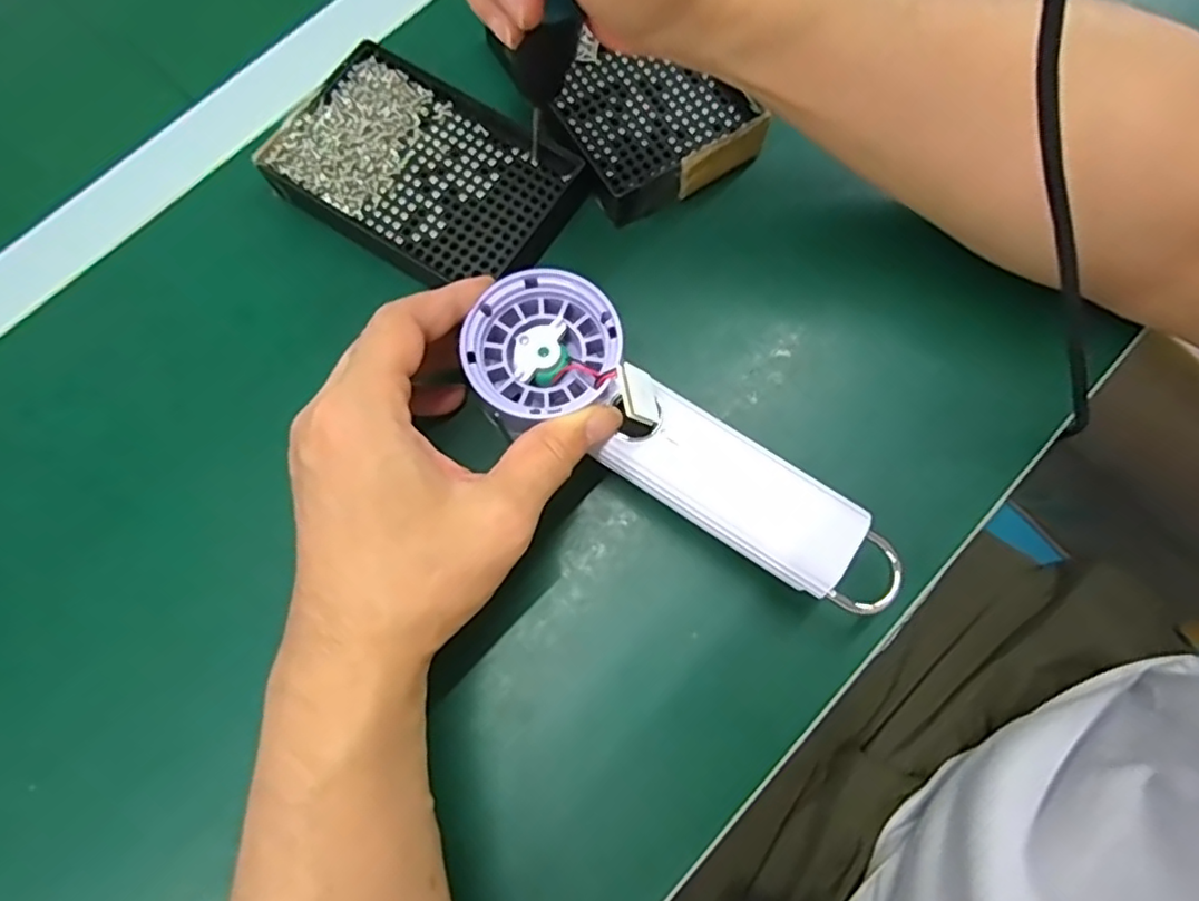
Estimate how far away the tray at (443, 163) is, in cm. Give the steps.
Endpoints: (290, 113), (535, 264)
Real span: about 14.3 cm
Span in pixels = sqrt((535 - 290)^2 + (264 - 113)^2) = 288 px
Focal length: about 690 px
Distance from the camera = focal length * real span / span in pixels = 690 * 14.3 / 288 = 34.3 cm
